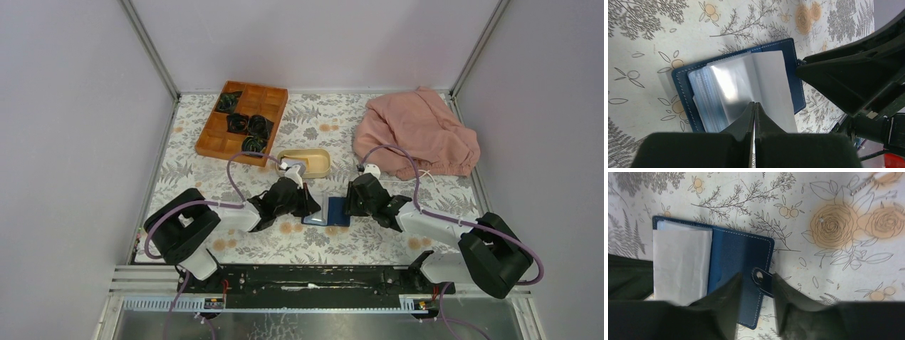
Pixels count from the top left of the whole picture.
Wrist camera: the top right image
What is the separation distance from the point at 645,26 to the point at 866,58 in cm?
18.5

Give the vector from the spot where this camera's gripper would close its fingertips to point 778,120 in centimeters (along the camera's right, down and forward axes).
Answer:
(2.5, 1.9, 1.3)

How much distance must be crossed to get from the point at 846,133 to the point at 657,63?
0.395 metres

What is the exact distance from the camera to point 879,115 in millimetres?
150

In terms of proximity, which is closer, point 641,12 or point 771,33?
point 641,12

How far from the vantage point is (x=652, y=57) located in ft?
0.384

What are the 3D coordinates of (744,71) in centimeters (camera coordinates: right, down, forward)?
(-1.2, -1.4, 14.7)

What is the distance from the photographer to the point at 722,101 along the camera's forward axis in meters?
0.133

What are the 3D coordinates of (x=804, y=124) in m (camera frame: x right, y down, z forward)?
(0.081, 0.068, 0.258)

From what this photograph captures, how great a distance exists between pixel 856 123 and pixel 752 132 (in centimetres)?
37.7

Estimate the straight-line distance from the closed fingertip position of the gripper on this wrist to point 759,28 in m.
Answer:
0.094

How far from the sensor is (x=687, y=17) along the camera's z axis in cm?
13.1

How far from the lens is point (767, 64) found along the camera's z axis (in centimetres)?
15.3

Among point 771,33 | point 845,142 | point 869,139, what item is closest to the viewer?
point 845,142

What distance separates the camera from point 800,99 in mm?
221

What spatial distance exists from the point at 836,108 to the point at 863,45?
0.200m

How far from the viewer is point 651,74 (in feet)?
0.385

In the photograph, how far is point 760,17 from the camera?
18.1cm

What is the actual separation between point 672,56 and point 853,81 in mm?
174

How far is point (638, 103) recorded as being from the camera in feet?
0.373

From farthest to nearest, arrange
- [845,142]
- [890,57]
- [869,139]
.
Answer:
[869,139] > [890,57] > [845,142]

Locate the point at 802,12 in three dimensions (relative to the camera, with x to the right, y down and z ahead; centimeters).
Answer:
(7.1, -11.3, 23.3)

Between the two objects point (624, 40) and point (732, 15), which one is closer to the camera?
point (624, 40)

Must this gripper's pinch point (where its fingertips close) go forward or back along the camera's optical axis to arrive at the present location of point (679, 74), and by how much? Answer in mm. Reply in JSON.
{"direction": "back", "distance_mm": 26}

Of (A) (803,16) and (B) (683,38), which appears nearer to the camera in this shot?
(B) (683,38)

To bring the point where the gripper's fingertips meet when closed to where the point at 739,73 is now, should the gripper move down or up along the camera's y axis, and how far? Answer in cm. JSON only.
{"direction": "up", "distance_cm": 3.0}

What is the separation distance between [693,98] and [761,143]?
0.349ft
